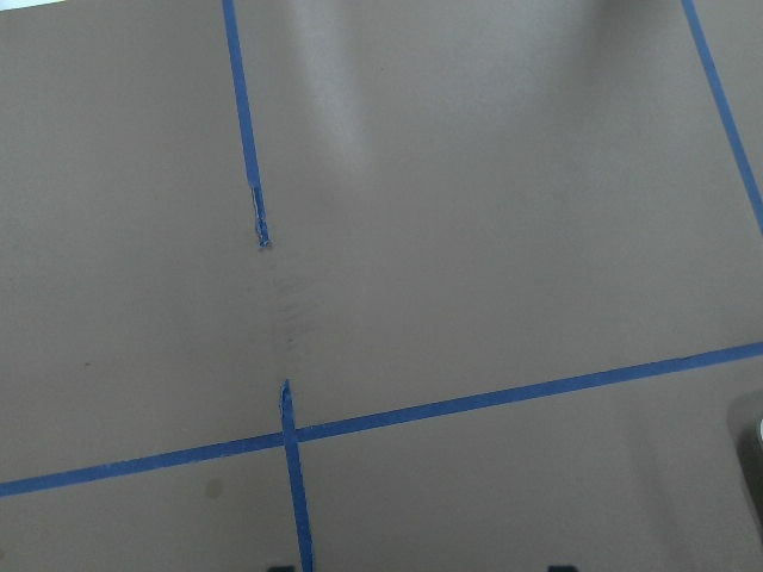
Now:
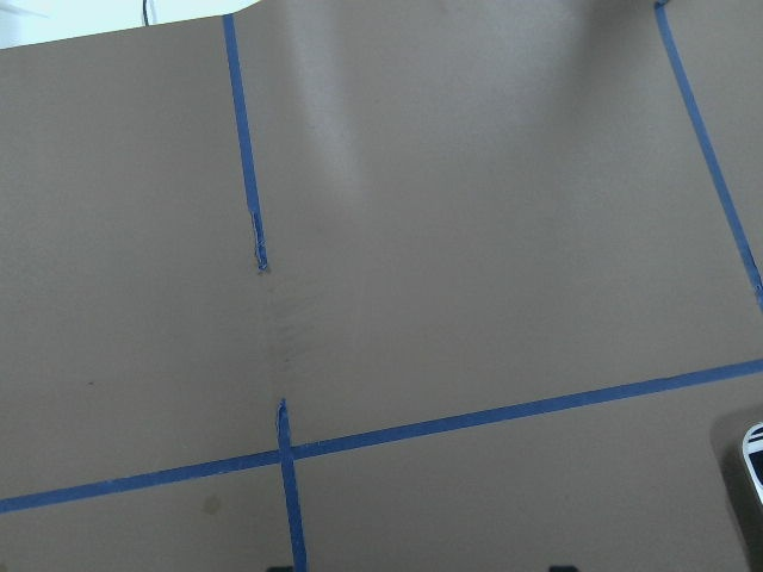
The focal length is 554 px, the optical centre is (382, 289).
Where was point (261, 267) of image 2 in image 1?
[262, 243]
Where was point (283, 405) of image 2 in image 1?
[286, 386]
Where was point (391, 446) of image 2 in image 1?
[398, 428]
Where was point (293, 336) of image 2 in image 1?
[296, 315]
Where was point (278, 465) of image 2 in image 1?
[282, 447]
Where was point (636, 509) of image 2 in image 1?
[649, 492]
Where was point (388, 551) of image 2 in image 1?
[395, 534]
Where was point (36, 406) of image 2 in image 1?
[31, 388]
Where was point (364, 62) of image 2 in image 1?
[368, 27]
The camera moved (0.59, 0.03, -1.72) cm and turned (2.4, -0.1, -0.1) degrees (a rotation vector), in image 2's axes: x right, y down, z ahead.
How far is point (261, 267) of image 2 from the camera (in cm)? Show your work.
In image 1: (262, 243)
Lens distortion: small
Corrected for the turn = (262, 243) rotated by (-2.4, 0.1, 0.1) degrees = (263, 266)
Parallax in x = 263 - 261 = 2 px, too small to triangulate
Depth ≈ 46.1 cm
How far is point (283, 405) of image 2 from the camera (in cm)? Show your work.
In image 1: (286, 386)
Lens distortion: small
Corrected for the turn = (286, 386) rotated by (-2.4, 0.1, 0.1) degrees = (286, 410)
Parallax in y = 410 - 405 = 5 px, too small to triangulate
Depth ≈ 43.3 cm
